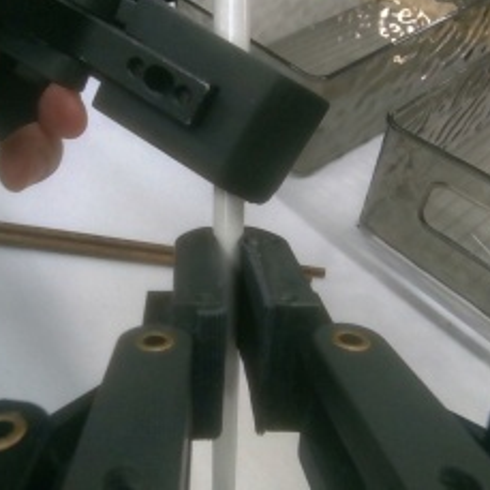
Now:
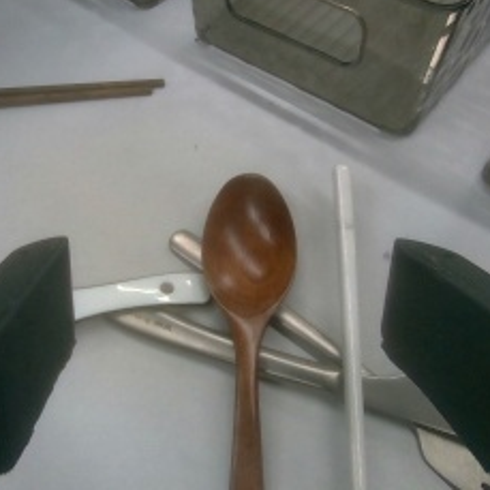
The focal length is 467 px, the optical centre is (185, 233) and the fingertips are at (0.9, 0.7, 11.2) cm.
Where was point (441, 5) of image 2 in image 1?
out of view
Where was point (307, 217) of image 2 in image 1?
out of view
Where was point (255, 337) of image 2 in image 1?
out of view
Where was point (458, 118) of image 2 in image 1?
out of view
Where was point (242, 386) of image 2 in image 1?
out of view
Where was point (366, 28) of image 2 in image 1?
out of view
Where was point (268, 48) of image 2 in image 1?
[455, 263]
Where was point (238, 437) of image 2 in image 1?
out of view
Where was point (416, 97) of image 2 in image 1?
out of view
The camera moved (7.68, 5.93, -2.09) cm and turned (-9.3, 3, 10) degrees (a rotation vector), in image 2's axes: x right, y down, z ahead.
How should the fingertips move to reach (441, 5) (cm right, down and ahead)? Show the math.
Match in image 1: out of view, so can't triangulate
Depth ≈ 17.8 cm
Right of the camera ≈ 9.9 cm
Down from the camera ≈ -8.8 cm
From the fingertips = (right, down, depth) - fingertips = (9.9, -8.8, 17.8) - (0.9, 0.7, 11.2) = (9.0, -9.5, 6.6) cm
Between the fingers? no
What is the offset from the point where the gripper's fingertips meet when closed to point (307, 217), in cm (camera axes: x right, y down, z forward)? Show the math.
Match in image 1: out of view, so can't triangulate
Depth ≈ 22.8 cm
Right of the camera = (x - centre x) · depth / focal length = (307 - 185) · 22.8 / 467 = 6.0 cm
Down from the camera = (y - centre y) · depth / focal length = (217 - 233) · 22.8 / 467 = -0.8 cm
From the fingertips = (right, down, depth) - fingertips = (6.0, -0.8, 22.8) - (0.9, 0.7, 11.2) = (5.1, -1.5, 11.6) cm
Between the fingers? no
